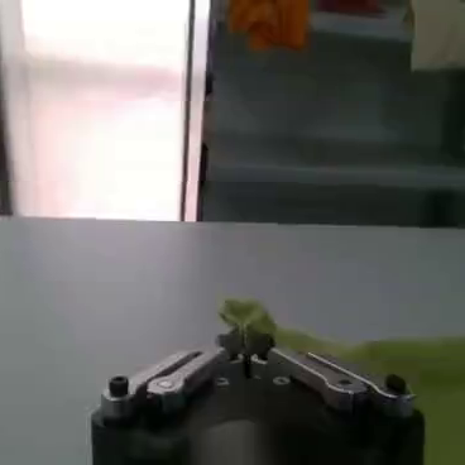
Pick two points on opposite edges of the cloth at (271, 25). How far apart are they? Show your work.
Real size: about 17.7 cm
Endpoints: (229, 25), (307, 25)
Size in the image = 307 - 229 = 78 px
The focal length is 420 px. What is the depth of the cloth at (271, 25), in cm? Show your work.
Depth = focal length * real size / size in the image = 420 * 17.7 / 78 = 95.3 cm
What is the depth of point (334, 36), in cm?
130.3
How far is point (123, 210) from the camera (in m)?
1.700
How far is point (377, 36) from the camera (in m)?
1.009
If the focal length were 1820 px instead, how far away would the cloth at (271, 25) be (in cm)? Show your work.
Depth = focal length * real size / size in the image = 1820 * 17.7 / 78 = 413.0 cm
